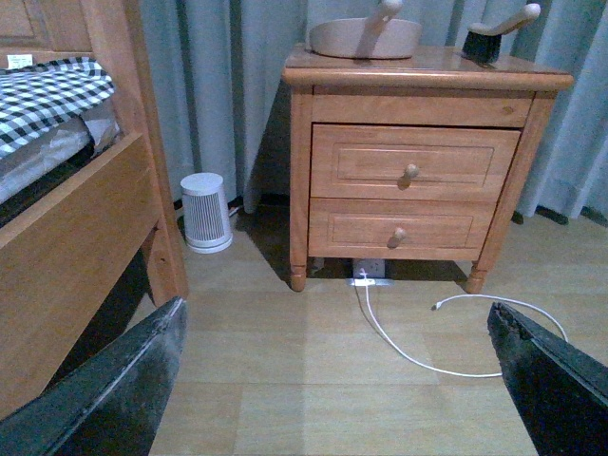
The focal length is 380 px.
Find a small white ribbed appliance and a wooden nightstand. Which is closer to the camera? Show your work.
Small white ribbed appliance: pixel (203, 197), depth ≈ 94.0 cm
Wooden nightstand: pixel (412, 149), depth ≈ 70.1 cm
Depths: 70.1 < 94.0
Closer: wooden nightstand
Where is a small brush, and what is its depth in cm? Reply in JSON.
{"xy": [482, 43], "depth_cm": 73.7}
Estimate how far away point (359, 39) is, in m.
0.675
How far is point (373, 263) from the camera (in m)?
1.002
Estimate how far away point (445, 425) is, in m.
0.625
